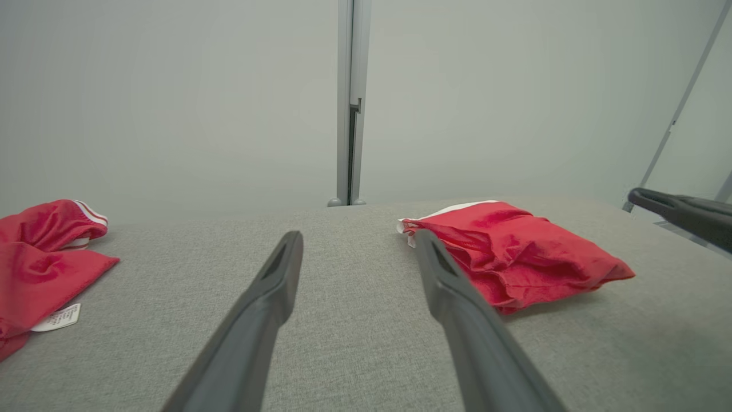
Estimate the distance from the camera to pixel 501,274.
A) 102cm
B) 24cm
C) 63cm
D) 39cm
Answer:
B) 24cm
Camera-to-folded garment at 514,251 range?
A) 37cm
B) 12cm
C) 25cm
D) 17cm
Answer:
C) 25cm
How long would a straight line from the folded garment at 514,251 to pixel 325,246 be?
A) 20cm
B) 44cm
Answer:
A) 20cm
